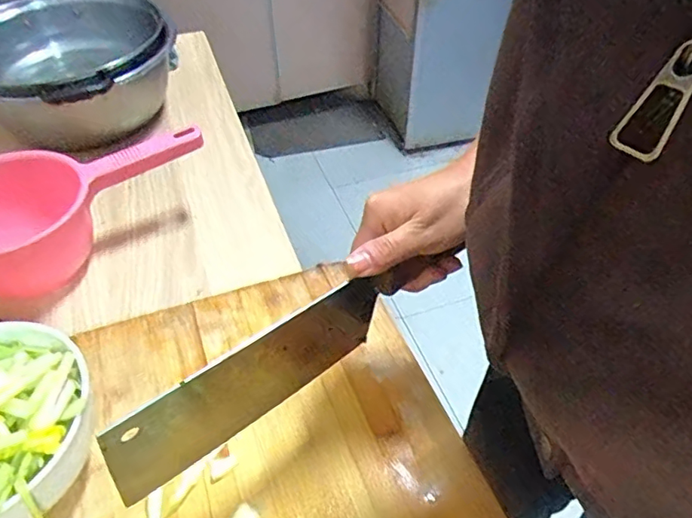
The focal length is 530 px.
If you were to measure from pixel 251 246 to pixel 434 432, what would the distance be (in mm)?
426

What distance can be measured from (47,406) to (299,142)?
1707 mm

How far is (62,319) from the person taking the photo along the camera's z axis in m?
0.501

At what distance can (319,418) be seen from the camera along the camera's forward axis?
16.47 inches

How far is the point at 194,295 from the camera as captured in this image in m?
0.543

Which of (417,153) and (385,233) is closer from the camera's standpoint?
(385,233)

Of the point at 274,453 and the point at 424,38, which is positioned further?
the point at 424,38

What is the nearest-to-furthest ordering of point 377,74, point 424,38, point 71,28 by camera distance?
point 71,28, point 424,38, point 377,74

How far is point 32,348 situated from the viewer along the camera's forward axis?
1.269 feet

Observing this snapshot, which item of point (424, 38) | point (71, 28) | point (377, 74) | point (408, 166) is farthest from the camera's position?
point (377, 74)

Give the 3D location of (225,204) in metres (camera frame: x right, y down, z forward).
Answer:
(-0.160, -0.072, 0.698)

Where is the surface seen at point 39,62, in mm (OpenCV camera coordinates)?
(-441, -283, 752)

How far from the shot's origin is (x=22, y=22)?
0.749 metres

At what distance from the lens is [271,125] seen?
1.927 m

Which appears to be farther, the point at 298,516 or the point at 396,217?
the point at 298,516

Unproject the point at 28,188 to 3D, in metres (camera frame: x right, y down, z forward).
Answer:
(-0.347, -0.077, 0.567)

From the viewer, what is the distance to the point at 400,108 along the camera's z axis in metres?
2.092

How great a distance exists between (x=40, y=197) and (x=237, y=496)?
40.9 centimetres

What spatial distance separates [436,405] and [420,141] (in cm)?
149.0

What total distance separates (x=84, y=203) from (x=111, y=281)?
0.084m

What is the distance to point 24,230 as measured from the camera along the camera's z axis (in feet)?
1.914

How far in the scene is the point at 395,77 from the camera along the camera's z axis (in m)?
2.046

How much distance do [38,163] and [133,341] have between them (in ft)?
0.788
